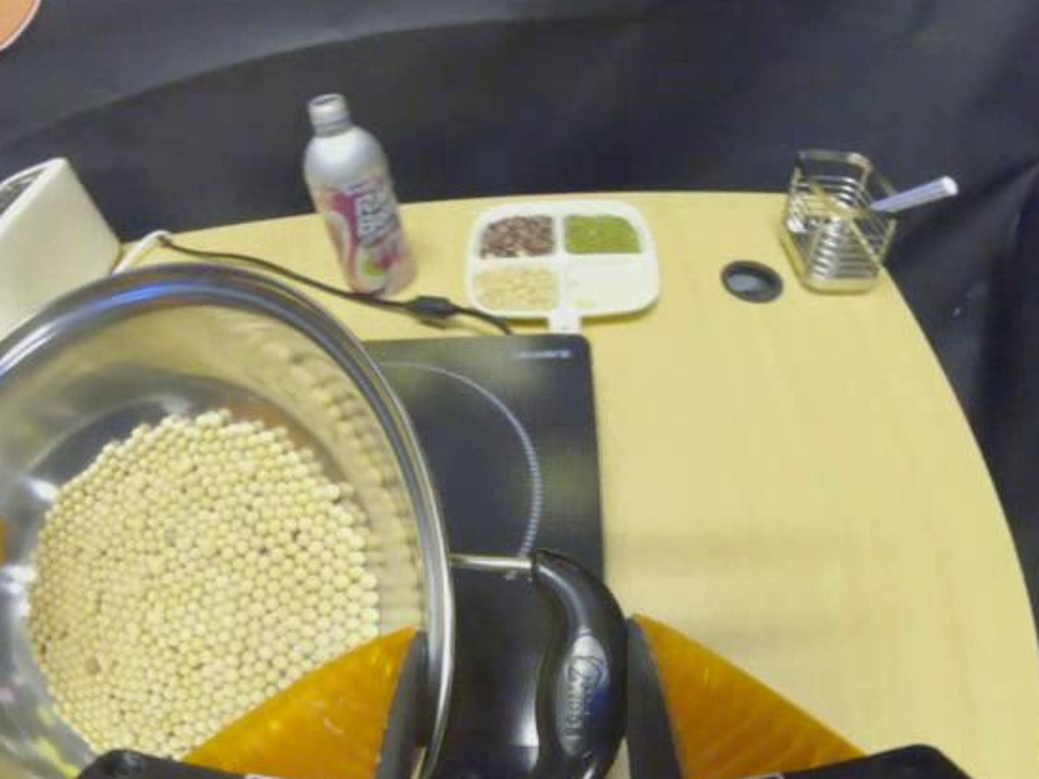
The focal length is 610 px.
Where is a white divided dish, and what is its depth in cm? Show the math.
Location: (603, 279)
Edges: (465, 265), (656, 265)
Apparent span = 656 - 465 = 191 px
Real span ≈ 16.5 cm
Distance from the camera = focal length · real span / apparent span = 610 · 16.5 / 191 = 52.7 cm
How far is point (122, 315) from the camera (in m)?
0.207
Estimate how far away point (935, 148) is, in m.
0.580
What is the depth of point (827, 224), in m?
0.429
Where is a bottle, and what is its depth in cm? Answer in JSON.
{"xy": [349, 184], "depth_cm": 42.9}
